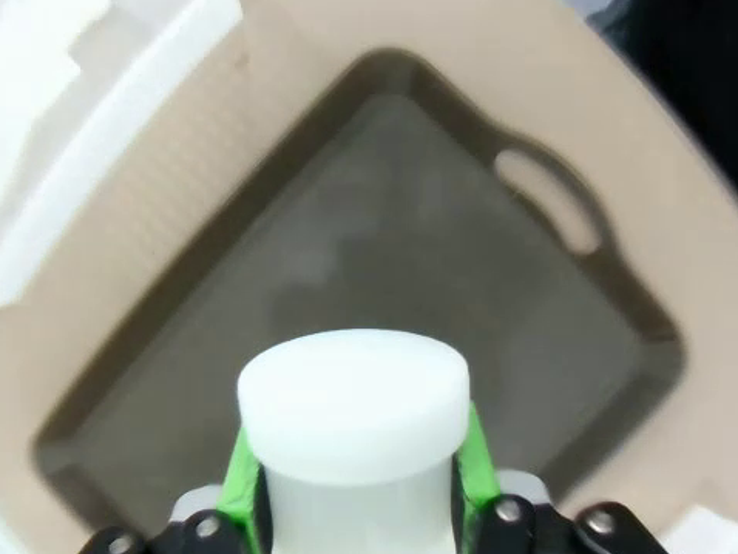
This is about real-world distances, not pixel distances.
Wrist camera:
How far is it from the spot at pixel column 362, row 45 over to the spot at pixel column 592, row 385?
Answer: About 268 mm
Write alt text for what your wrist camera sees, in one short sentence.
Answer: A gripper with green fingers holds a white, rounded object above a dark tray with a handle cutout.
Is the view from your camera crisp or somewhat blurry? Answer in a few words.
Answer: Somewhat blurry
Along the viewing direction, how far away is the spot at pixel column 67, row 542?
Answer: About 372 mm
Does the tray at pixel column 369, row 290 lie beyond 240 mm of the camera? Answer yes or no.
Answer: Yes
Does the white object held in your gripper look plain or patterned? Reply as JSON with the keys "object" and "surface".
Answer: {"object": "white object in gripper", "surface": "plain"}
Checking: how far is the spot at pixel column 67, row 542 from the tray at pixel column 369, row 290?
Answer: About 321 mm
